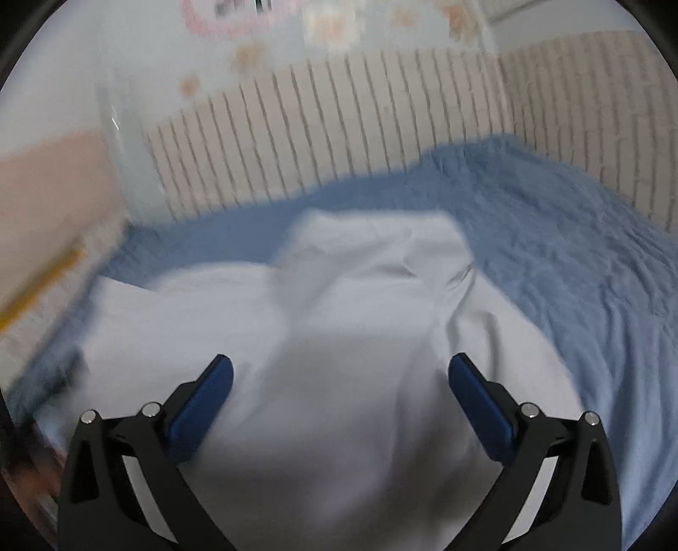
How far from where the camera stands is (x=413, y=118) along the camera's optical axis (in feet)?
3.409

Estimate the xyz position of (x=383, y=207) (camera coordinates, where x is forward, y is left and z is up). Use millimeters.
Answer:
(767, -135, 224)

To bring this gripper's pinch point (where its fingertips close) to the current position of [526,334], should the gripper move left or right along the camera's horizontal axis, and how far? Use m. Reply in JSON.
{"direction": "right", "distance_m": 0.121}

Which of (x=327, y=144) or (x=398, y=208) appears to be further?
(x=327, y=144)

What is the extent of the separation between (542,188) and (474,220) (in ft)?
1.131

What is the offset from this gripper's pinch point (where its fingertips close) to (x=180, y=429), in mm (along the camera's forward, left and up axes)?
(-68, 51, -10)

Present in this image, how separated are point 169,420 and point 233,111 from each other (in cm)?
133.4

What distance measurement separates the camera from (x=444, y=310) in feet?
0.549

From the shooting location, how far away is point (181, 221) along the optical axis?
1.219 metres

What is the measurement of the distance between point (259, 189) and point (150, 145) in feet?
2.375

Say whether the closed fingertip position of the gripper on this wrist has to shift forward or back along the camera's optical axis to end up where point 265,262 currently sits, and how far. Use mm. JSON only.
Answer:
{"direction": "forward", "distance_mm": 493}

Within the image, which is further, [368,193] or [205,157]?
[205,157]

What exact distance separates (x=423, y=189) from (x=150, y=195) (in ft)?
4.610

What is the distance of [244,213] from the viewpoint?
1053 mm

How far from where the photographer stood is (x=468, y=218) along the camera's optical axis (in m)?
0.594

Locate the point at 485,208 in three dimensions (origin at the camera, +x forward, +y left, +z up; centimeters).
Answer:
(62.7, -40.6, 20.3)

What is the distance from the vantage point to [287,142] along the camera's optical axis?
3.573 ft

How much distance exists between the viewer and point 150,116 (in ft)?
3.002

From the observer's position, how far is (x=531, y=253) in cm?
41.4

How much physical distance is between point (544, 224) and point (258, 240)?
79.2 cm

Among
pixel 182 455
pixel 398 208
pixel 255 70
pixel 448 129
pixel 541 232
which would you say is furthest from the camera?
pixel 448 129

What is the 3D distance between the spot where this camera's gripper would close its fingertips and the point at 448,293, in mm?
96

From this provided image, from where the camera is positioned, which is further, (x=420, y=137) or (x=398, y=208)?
(x=420, y=137)

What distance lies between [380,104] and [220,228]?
0.908 m

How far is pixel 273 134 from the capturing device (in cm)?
106.5

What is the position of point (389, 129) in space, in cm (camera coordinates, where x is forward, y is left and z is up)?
(107.2, -23.5, 71.3)

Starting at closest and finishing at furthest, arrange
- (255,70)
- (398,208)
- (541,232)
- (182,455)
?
(182,455) < (541,232) < (398,208) < (255,70)
